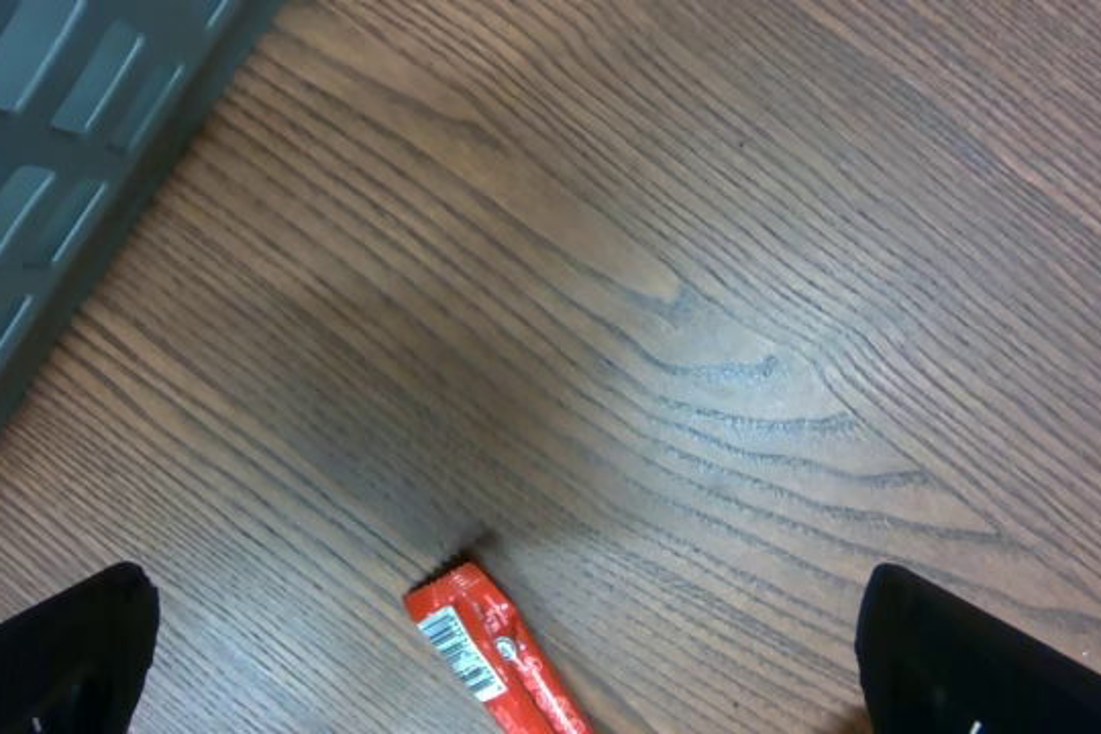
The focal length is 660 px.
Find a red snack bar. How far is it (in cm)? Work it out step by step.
Pixel: (465, 614)
Edge pixels: (470, 687), (531, 636)
Apparent span = √((531 - 470)² + (687 - 636)²) = 80 px
Physical span ≈ 2.7 cm
Depth = focal length · physical span / apparent span = 660 · 2.7 / 80 = 22.3 cm
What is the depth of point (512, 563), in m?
0.223
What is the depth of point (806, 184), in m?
0.208
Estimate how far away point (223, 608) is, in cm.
22.9
